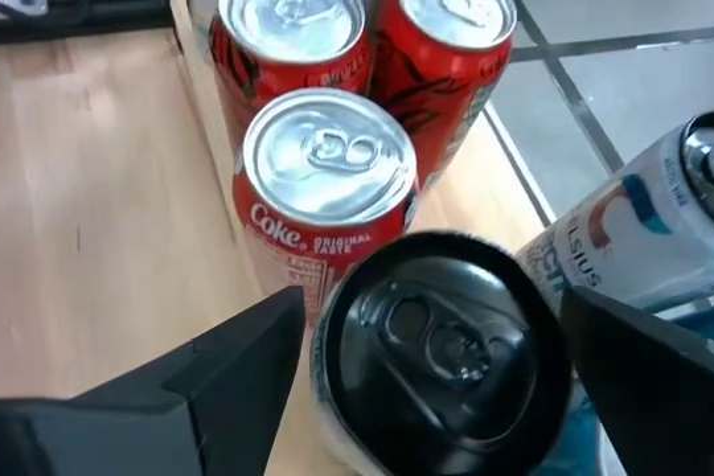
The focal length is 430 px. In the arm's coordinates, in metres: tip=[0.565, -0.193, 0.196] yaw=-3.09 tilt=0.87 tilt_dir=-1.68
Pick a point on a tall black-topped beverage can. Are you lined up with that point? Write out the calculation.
Tall black-topped beverage can: pixel (442, 345)
Going straight down, the gripper lands at: (443, 308)
Offset right in the image: about -0.005 m
Offset up in the image: about -0.013 m
Image right, in the arm's axes = (cos(yaw), sin(yaw)) = (cos(-3.09), sin(-3.09)) = (-0.999, -0.052)
Image up, in the arm's axes = (-sin(yaw), cos(yaw)) = (0.052, -0.999)
Move = offset right * image right + offset up * image up = -0.005 * (-0.999, -0.052) + (-0.013) * (0.052, -0.999) = (0.004, 0.013) m
Goal = tip + move = (0.565, -0.193) + (0.004, 0.013) = (0.569, -0.180) m
Distance to move = sqrt(0.004^2 + 0.013^2) = 0.014 m
Lined up (within 0.02 m)? 0.014 < 0.02, so yes
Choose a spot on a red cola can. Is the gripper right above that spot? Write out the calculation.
Red cola can: pixel (328, 185)
Going straight down, the gripper lands at: (443, 308)
Offset right in the image: about -0.032 m
Offset up in the image: about 0.042 m
Image right, in the arm's axes = (cos(yaw), sin(yaw)) = (cos(-3.09), sin(-3.09)) = (-0.999, -0.052)
Image up, in the arm's axes = (-sin(yaw), cos(yaw)) = (0.052, -0.999)
Move = offset right * image right + offset up * image up = -0.032 * (-0.999, -0.052) + 0.042 * (0.052, -0.999) = (0.034, -0.040) m
Goal = tip + move = (0.565, -0.193) + (0.034, -0.040) = (0.599, -0.233) m
Distance to move = sqrt(0.034^2 + (-0.040)^2) = 0.052 m
Lined up (within 0.02 m)? 0.052 >= 0.02, so no
